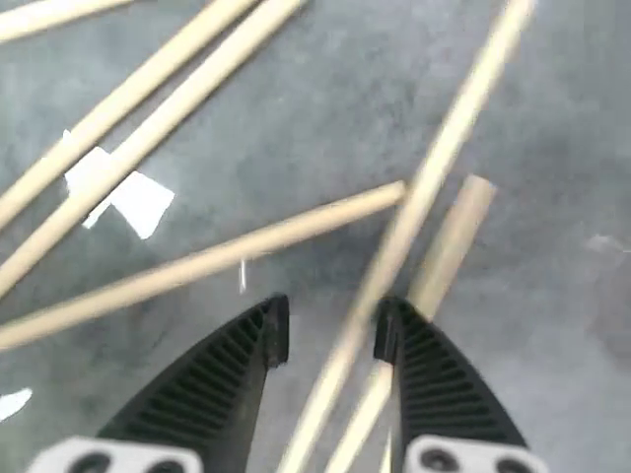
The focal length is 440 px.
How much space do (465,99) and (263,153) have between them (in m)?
0.051

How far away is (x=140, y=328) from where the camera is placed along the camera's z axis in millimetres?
126

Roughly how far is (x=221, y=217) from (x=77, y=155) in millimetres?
39

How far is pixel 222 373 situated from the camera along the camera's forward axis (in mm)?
94

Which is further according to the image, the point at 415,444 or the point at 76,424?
the point at 76,424

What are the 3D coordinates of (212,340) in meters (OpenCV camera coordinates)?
(-0.026, 0.024, 0.102)

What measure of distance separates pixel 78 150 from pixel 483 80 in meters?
0.101

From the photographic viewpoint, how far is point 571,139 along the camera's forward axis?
11.0cm

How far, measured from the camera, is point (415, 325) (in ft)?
0.353

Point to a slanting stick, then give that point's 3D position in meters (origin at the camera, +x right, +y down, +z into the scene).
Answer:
(415, 218), at (0.023, -0.005, 0.115)

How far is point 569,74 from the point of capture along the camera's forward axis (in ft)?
0.348

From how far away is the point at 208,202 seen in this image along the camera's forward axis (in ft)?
0.380

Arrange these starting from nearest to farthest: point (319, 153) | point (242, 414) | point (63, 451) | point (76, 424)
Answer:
point (63, 451) → point (242, 414) → point (319, 153) → point (76, 424)

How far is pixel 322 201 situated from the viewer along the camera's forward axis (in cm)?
11.5

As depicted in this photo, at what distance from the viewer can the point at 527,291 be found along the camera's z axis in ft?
0.398

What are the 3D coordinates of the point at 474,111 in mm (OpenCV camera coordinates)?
(36, -31, 108)

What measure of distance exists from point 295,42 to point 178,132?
0.036 m

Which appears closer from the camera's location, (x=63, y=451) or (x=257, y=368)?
(x=63, y=451)
